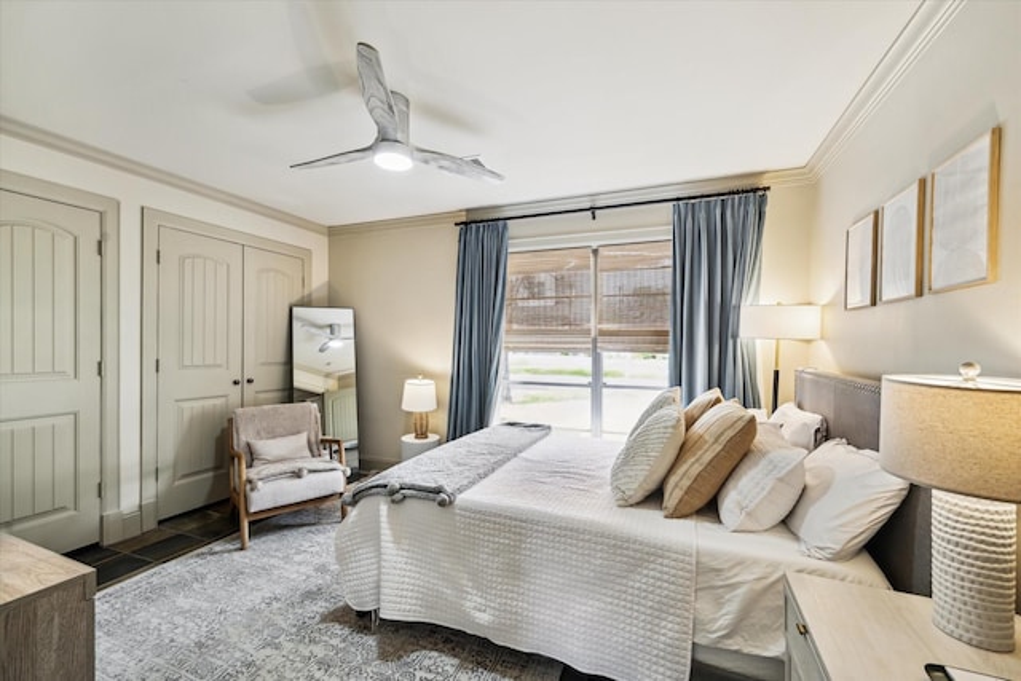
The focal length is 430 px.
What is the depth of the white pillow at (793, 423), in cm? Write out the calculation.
Opposite edges: (769, 415), (824, 440)
Physical span ≈ 29.3 cm
Apparent span = sqrt((824 - 769)^2 + (440 - 415)^2) = 60 px
Depth = focal length * physical span / apparent span = 430 * 29.3 / 60 = 210.0 cm
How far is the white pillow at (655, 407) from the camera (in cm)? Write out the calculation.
Opposite edges: (627, 433), (681, 398)
Physical span ≈ 32.5 cm
Apparent span = sqrt((681 - 627)^2 + (433 - 398)^2) = 64 px
Depth = focal length * physical span / apparent span = 430 * 32.5 / 64 = 218.4 cm
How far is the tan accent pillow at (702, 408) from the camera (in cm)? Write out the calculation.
Opposite edges: (683, 422), (720, 390)
Physical span ≈ 25.3 cm
Apparent span = sqrt((720 - 683)^2 + (422 - 390)^2) = 49 px
Depth = focal length * physical span / apparent span = 430 * 25.3 / 49 = 222.0 cm
